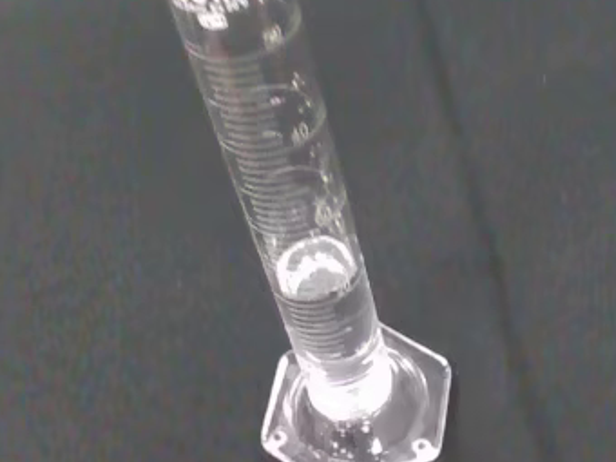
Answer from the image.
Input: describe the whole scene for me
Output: a clear graduated cylinder with white markings stands on a dark surface, looking tilted from this angle. there's some clear liquid in the lower part, and its base catches bright light. nothing else is sitting around it.
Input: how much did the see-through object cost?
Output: i can't tell its price from a photo.
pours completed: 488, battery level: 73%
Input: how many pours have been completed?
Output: 488 pours have been completed.
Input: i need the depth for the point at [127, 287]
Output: 408 mm
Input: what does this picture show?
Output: it shows a clear measuring cylinder with a bit of liquid in it, on a dark grey or black surface.
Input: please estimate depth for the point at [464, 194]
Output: 405 mm
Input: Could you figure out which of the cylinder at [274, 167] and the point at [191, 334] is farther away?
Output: The point at [191, 334]
